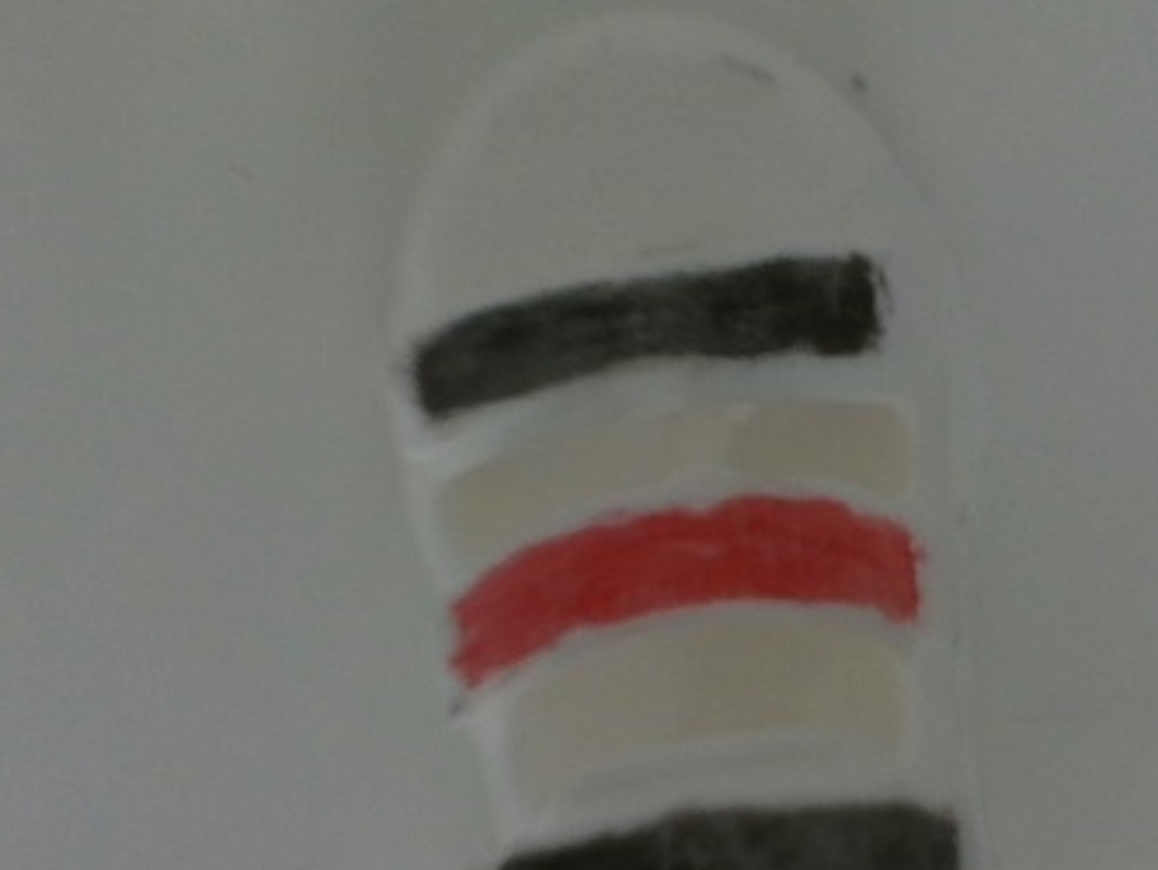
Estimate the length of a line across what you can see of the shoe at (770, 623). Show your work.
True size ~ 5.3 cm
Edges: (451, 647), (957, 609)
Apparent size = sqrt((957 - 451)**2 + (647 - 609)**2) = 507 px
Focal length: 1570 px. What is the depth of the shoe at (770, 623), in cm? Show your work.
Depth = focal length * true size / apparent size = 1570 * 5.3 / 507 = 16.4 cm
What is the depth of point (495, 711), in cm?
16.1
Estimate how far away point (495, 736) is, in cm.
16.2
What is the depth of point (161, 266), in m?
0.163
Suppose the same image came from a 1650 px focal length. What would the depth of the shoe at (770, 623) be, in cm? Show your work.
Depth = focal length * true size / apparent size = 1650 * 5.3 / 507 = 17.2 cm
